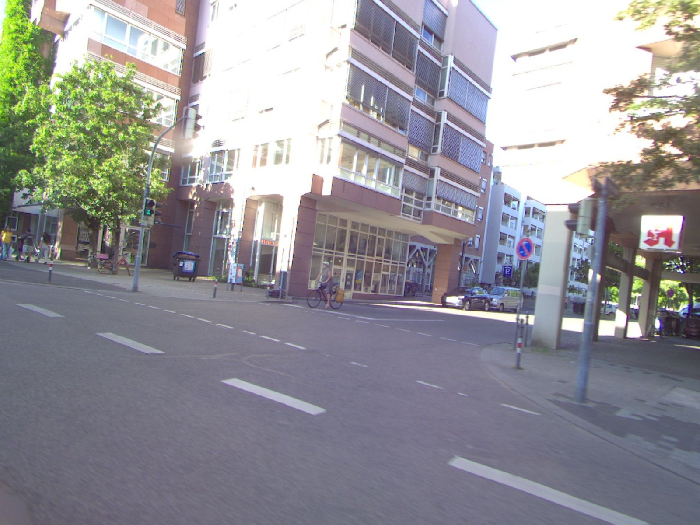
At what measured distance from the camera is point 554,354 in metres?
11.7

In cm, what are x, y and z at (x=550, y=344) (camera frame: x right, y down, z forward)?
(601, 238, 1265)

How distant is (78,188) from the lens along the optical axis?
754 inches

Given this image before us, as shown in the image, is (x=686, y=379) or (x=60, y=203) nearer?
(x=686, y=379)

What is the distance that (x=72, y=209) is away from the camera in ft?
86.8

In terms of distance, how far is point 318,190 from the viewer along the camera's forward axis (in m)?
21.5

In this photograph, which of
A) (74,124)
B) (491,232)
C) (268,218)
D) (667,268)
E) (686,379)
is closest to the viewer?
(686,379)

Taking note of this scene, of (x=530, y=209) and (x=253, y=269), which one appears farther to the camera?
(x=530, y=209)

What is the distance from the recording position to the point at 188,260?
75.1ft

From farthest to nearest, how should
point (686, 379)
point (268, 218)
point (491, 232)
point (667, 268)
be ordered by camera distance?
point (491, 232)
point (667, 268)
point (268, 218)
point (686, 379)

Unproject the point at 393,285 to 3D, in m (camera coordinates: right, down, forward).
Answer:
(3.52, 1.75, 34.36)

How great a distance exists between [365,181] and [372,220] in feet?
21.2

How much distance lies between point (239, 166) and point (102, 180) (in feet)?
26.8

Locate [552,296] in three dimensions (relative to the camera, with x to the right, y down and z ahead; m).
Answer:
(6.12, 0.99, 12.74)

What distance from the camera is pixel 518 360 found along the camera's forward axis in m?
9.87

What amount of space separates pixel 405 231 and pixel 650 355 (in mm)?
20018

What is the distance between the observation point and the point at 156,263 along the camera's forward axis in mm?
31180

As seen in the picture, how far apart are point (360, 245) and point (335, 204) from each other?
9.29 metres

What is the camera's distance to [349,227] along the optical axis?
3043 cm

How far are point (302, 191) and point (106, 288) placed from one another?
32.4ft

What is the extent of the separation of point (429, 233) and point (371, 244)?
486 cm

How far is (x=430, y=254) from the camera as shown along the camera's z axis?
169 ft

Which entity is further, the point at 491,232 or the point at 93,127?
the point at 491,232
